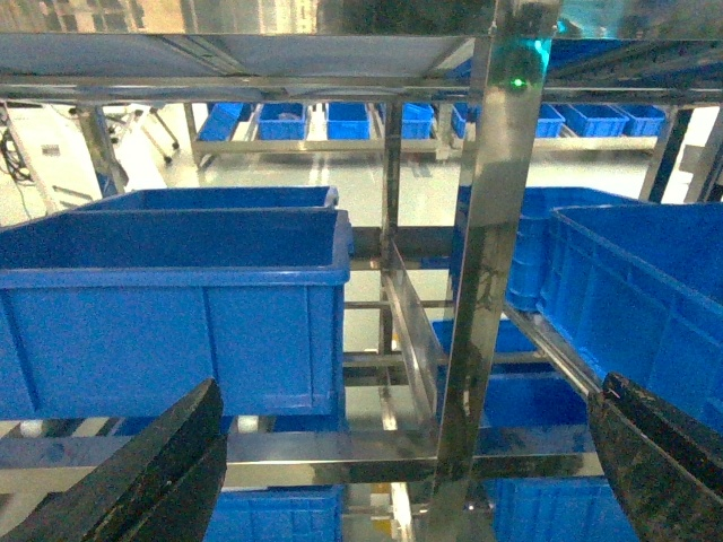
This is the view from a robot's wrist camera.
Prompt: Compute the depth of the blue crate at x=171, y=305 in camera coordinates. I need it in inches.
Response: 17.4 inches

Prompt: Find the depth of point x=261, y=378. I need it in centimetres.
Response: 47.6 centimetres

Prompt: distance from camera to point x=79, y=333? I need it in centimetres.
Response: 45.1 centimetres

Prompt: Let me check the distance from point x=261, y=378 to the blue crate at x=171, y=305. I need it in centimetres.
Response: 11.7 centimetres

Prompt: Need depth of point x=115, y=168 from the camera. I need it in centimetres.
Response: 100.9 centimetres

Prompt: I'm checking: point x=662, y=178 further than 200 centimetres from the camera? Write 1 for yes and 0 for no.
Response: 0

